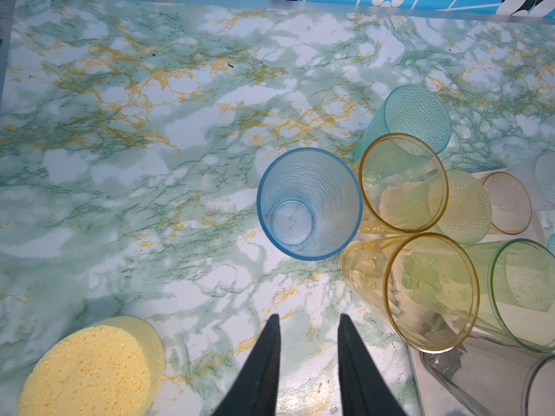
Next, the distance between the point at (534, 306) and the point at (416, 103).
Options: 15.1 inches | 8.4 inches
8.4 inches
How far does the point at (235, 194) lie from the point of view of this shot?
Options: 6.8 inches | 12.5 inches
12.5 inches
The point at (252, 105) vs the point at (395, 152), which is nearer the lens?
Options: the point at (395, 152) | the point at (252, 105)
the point at (395, 152)
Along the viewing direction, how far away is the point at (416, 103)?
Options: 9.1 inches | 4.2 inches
9.1 inches
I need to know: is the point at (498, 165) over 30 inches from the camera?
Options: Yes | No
No
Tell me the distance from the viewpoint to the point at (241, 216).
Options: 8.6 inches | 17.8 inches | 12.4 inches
12.4 inches
